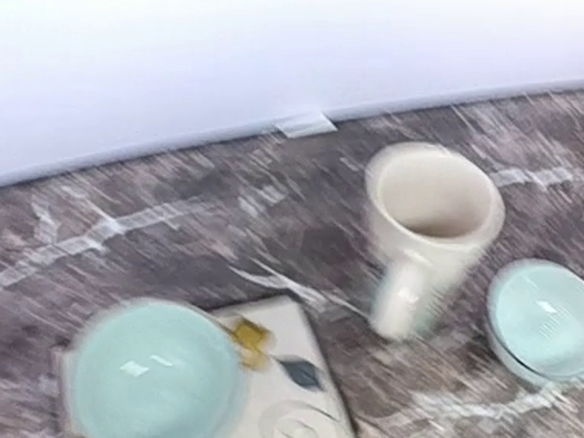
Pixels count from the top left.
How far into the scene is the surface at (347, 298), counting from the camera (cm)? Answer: 45.6 cm
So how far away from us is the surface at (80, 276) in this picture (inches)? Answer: 18.0 in
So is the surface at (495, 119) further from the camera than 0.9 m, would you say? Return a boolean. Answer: False
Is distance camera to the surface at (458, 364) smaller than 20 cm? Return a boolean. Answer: False
